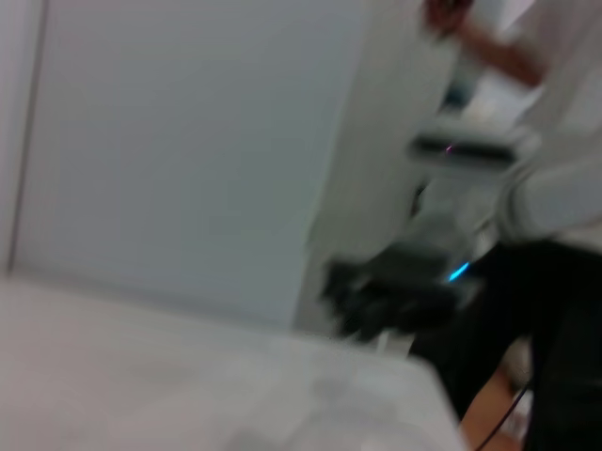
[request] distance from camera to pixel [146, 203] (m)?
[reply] 0.773 m
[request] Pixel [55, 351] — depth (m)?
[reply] 0.655 m
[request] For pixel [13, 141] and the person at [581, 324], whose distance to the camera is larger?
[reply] the person at [581, 324]
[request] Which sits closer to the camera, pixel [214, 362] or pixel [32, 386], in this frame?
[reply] pixel [32, 386]
